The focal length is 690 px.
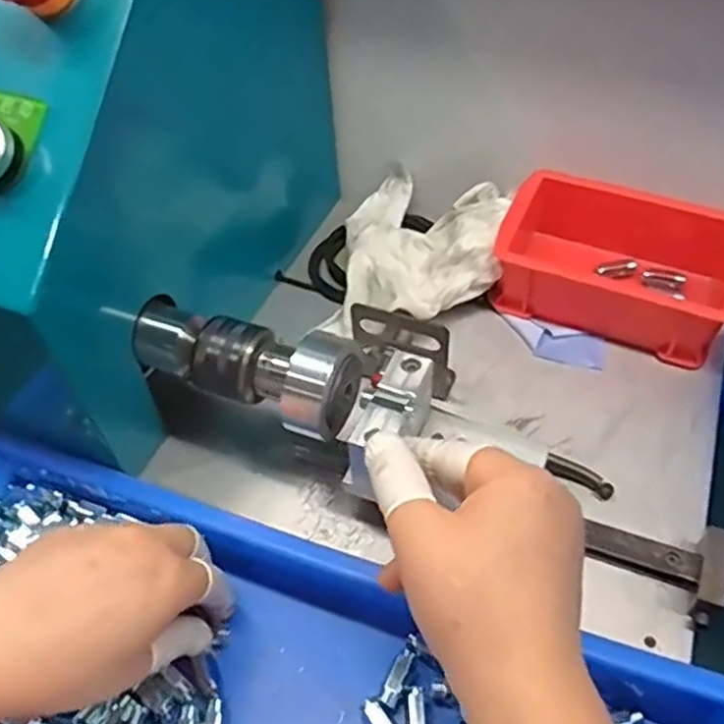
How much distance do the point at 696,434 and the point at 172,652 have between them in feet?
1.015

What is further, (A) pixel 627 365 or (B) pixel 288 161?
(B) pixel 288 161

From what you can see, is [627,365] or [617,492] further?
[627,365]

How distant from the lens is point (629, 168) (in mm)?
482

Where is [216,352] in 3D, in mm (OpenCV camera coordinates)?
(-73, -5, 349)

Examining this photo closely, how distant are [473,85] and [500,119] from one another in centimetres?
3.0

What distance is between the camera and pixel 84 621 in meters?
0.272

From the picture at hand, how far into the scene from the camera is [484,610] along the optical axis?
0.753 ft

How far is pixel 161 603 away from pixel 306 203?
348mm

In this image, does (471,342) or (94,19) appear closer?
(94,19)

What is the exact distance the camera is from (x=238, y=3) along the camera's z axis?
437mm

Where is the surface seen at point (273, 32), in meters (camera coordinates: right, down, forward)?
(-0.058, -0.218, 0.462)

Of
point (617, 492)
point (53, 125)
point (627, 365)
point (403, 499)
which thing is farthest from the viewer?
point (627, 365)

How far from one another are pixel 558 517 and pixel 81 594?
0.617 feet

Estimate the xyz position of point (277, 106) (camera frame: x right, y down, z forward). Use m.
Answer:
(-0.060, -0.183, 0.500)

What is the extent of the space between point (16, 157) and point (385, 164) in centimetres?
29.8

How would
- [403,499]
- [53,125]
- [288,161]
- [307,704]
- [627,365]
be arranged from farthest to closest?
[288,161], [627,365], [307,704], [53,125], [403,499]

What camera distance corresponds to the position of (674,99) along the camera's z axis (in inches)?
17.32

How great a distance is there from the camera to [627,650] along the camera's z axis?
12.26 inches

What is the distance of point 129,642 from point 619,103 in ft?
1.391

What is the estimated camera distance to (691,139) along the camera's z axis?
45.9cm

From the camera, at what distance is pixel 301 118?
51.2cm

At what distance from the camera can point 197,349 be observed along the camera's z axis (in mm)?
351
